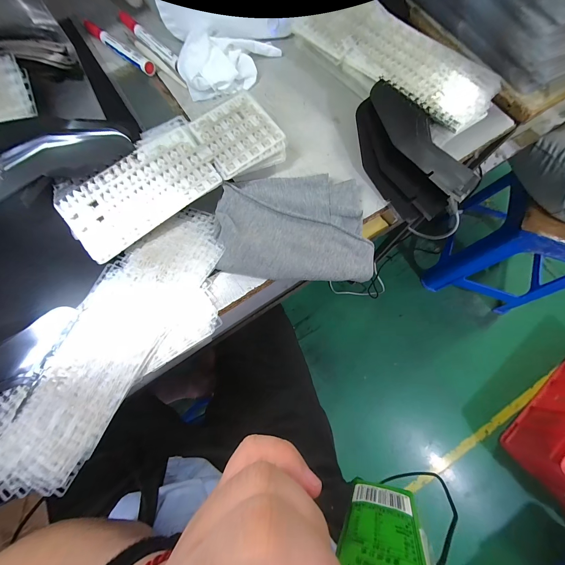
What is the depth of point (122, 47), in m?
0.359
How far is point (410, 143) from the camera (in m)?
0.266
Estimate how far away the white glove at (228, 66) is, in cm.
33.7
